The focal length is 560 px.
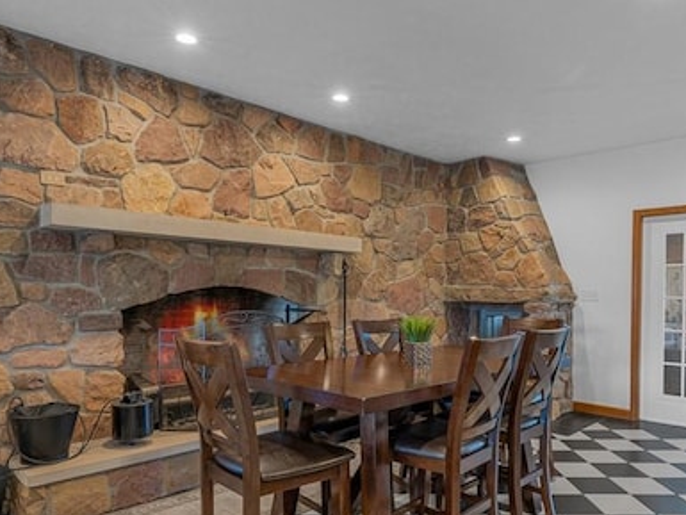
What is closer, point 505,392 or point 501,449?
point 505,392

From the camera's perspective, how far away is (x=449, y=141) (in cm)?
483

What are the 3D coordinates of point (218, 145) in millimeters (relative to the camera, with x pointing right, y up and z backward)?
(-805, 720, -3757)

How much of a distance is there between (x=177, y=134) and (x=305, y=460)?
2368 mm

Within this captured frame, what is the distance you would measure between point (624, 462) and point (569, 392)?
147cm

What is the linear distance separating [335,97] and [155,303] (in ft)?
5.91

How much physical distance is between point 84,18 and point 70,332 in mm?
1572

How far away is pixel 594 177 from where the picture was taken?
5092 mm

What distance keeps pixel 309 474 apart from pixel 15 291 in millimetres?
1937

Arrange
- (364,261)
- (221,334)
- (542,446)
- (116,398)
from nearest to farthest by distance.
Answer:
(542,446) → (116,398) → (221,334) → (364,261)

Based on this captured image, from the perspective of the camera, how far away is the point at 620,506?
9.15ft

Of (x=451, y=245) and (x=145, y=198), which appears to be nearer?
(x=145, y=198)

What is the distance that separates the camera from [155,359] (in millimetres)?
3645

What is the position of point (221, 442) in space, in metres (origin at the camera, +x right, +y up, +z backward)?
(-0.41, -0.64, -1.89)

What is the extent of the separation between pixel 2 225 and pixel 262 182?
1.64 m

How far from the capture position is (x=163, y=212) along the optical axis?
3440 mm

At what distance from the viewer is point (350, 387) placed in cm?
196

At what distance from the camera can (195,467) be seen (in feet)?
10.3

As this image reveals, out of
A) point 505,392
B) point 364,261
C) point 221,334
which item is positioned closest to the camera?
point 505,392

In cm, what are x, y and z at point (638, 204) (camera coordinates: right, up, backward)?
(258, 46, -478)

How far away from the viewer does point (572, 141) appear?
4.75 meters

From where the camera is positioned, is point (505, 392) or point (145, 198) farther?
point (145, 198)

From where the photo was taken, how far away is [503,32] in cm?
286
